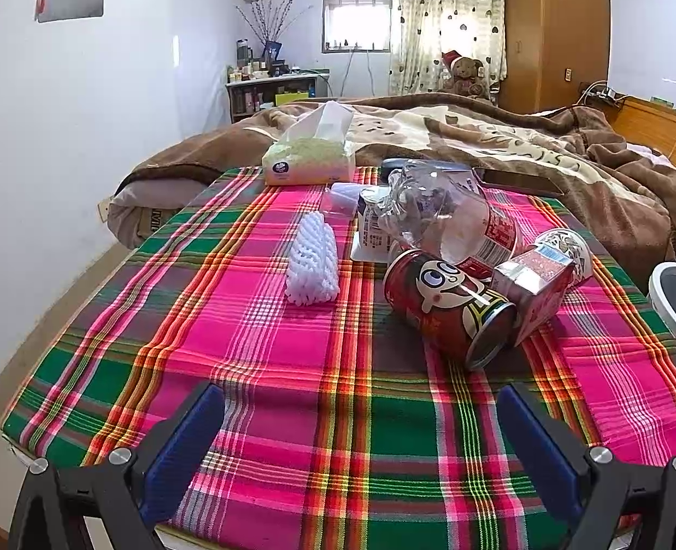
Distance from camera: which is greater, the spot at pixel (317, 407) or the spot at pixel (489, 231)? spot at pixel (489, 231)
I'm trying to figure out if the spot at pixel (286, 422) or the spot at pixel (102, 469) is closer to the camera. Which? spot at pixel (102, 469)
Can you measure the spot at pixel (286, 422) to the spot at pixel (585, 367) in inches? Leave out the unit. 8.2
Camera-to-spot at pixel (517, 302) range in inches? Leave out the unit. 7.7
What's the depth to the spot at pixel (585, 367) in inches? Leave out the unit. 7.4
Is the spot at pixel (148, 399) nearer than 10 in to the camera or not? Yep.
